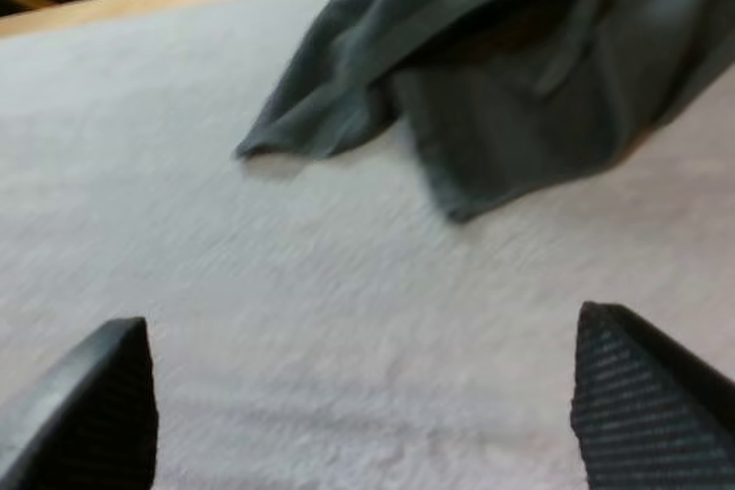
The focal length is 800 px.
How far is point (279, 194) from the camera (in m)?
0.56
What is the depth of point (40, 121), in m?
0.77
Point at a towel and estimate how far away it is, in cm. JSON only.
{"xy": [498, 36], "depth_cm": 51.0}
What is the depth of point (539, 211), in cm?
46.8
